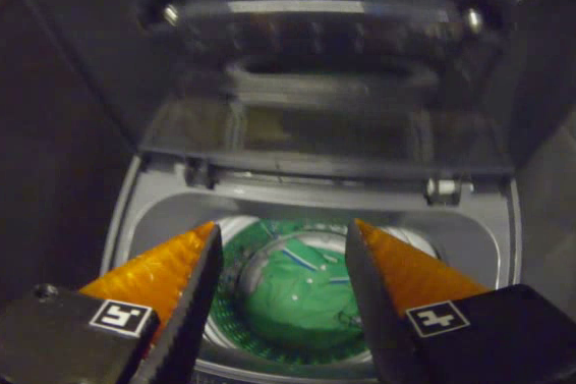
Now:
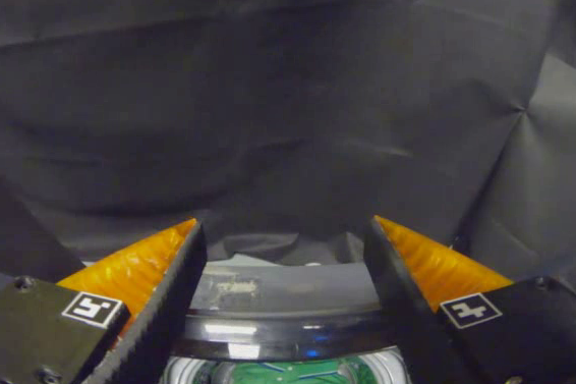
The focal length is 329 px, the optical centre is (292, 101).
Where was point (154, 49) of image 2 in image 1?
out of view
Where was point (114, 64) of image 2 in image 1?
out of view
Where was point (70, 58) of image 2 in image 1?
out of view
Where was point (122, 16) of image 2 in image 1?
out of view
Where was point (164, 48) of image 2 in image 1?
out of view
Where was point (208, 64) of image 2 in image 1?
out of view
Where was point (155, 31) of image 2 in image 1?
out of view
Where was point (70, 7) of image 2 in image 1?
out of view
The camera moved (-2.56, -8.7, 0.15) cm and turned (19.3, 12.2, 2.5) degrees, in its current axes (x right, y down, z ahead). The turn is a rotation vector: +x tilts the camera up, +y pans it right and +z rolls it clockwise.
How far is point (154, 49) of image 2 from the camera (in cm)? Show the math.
Same point in image 1: out of view, so can't triangulate
Estimated depth ≈ 49.7 cm
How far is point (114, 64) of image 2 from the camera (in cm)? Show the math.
Same point in image 1: out of view, so can't triangulate
Estimated depth ≈ 49.8 cm
